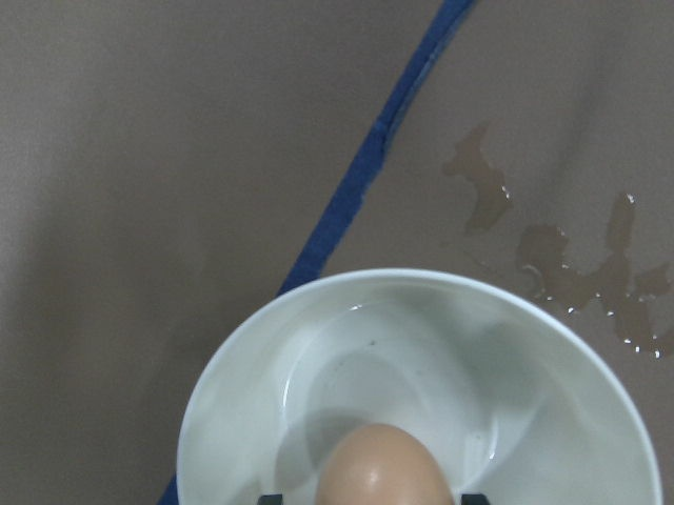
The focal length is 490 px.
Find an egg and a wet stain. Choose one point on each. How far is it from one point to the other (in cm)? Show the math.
Egg: at (380, 465), depth ≈ 15.6 cm
Wet stain: at (469, 163), depth ≈ 15.6 cm
Offset in the image plane ≈ 10.0 cm
Depth offset = 15.6 - 15.6 = 0.0 cm
Straight-line distance = sqrt(offset in the image plane^2 + depth offset^2) = sqrt(10.0^2 + 0.0^2) = 10.0 cm
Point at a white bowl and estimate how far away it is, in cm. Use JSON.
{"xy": [524, 420], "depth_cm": 15.9}
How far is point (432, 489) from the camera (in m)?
0.156
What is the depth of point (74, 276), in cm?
18.6
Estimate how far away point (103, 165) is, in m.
0.178
